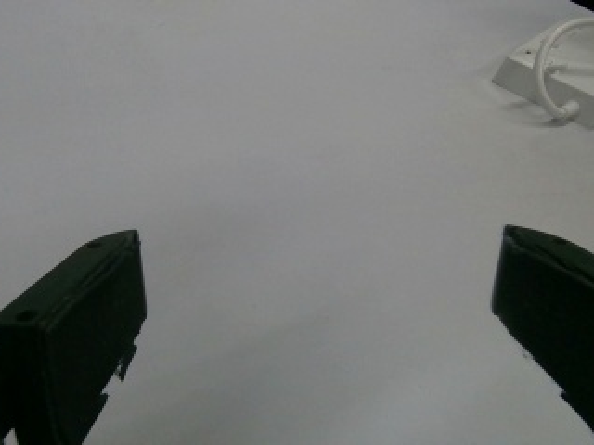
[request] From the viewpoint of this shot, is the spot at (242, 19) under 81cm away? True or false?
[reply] True.
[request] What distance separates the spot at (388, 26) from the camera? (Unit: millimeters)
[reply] About 407mm.
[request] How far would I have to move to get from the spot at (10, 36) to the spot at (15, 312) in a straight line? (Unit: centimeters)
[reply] About 30.7cm.
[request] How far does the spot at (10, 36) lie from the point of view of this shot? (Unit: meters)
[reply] About 0.276m.
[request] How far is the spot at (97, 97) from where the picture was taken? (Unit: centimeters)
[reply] About 24.6cm.
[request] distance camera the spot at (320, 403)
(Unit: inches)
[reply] About 5.8in.
